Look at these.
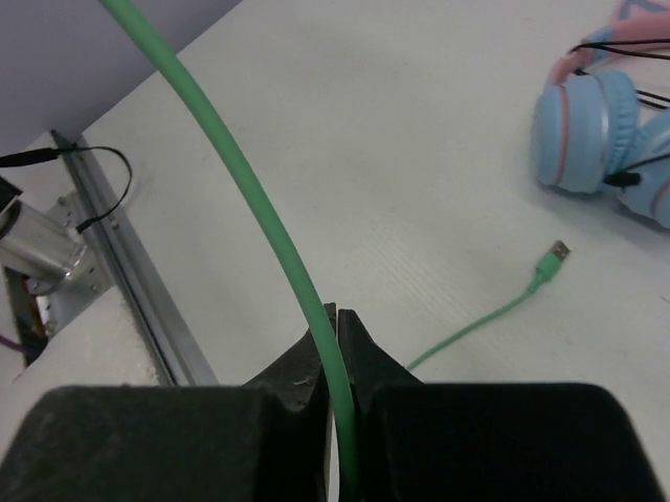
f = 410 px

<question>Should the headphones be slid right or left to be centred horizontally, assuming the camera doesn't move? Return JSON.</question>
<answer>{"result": "left"}</answer>
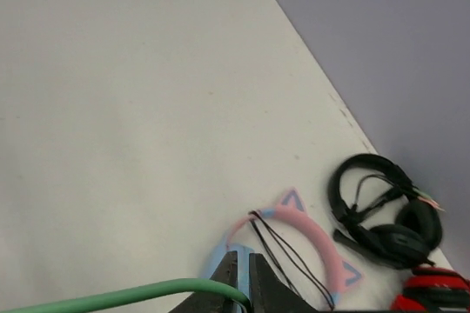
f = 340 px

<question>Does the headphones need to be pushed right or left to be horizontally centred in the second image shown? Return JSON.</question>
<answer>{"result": "left"}</answer>
